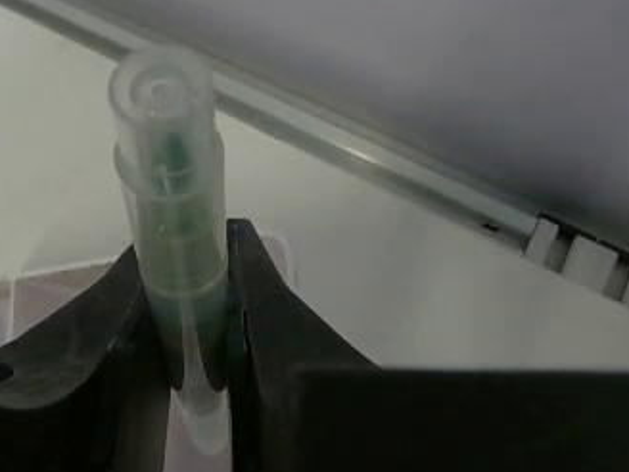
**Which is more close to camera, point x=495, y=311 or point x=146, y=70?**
point x=146, y=70

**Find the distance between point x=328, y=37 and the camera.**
36.0cm

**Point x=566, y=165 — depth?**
37.2cm

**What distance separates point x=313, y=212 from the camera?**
36.6cm

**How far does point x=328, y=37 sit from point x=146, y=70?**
28.0cm

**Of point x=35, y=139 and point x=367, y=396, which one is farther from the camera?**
point x=35, y=139

